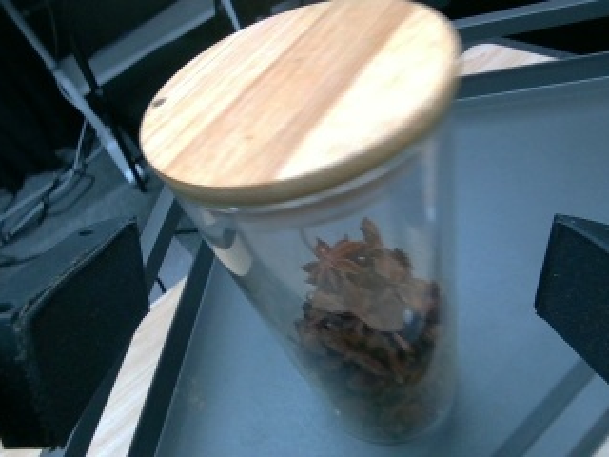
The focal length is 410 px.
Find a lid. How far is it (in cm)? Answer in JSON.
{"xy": [307, 98], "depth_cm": 8.6}
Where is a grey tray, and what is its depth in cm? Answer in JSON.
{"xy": [583, 130], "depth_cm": 26.4}
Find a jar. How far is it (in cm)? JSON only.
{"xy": [299, 153], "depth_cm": 7.6}
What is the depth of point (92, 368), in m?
0.069
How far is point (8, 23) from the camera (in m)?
1.741
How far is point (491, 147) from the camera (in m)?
0.277
